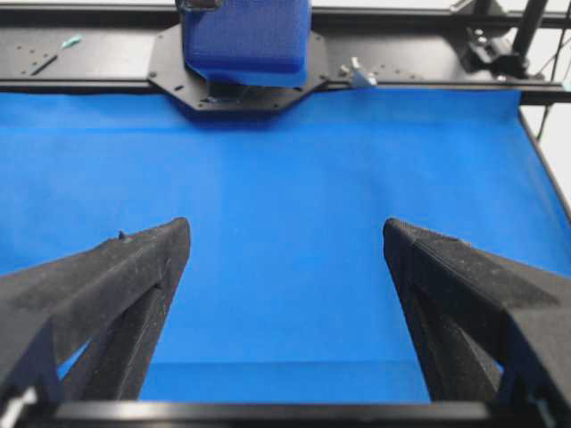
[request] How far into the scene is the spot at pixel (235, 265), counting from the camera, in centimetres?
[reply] 48.9
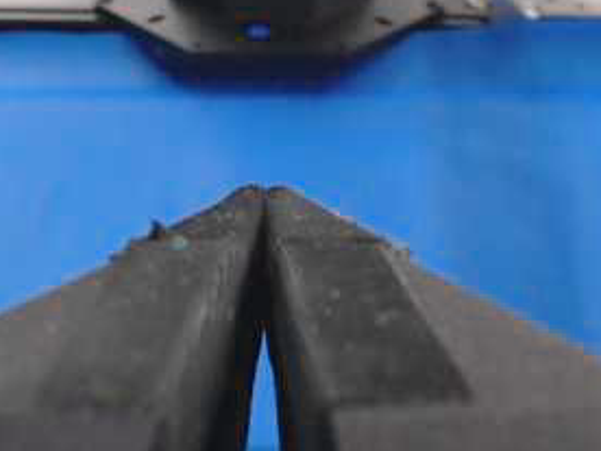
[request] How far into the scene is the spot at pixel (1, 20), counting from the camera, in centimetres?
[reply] 79.1
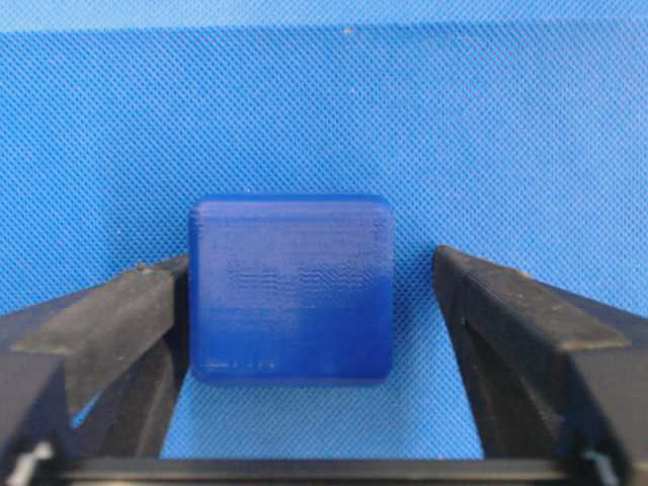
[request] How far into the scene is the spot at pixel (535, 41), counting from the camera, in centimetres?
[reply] 16.7
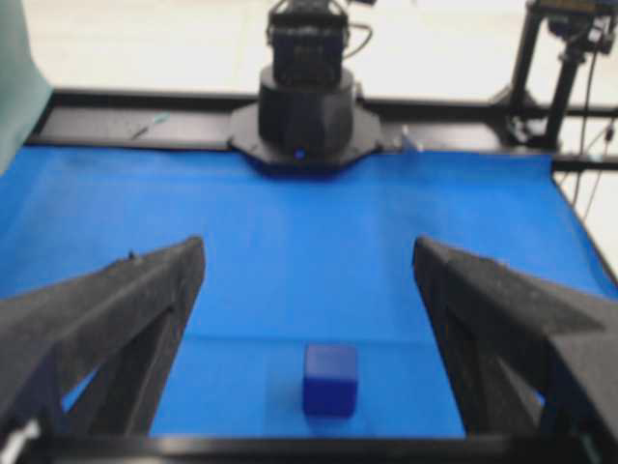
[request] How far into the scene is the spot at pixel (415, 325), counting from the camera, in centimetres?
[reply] 55.9
